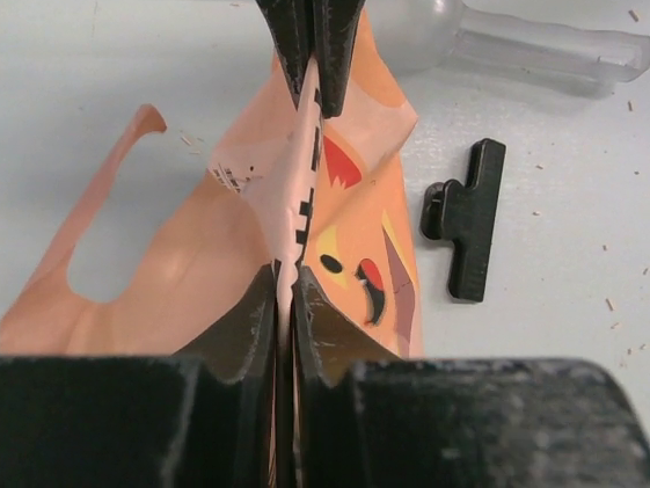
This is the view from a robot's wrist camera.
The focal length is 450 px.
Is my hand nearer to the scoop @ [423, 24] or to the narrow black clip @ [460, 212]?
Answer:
narrow black clip
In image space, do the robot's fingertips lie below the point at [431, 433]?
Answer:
no
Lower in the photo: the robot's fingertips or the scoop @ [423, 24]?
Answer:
the robot's fingertips
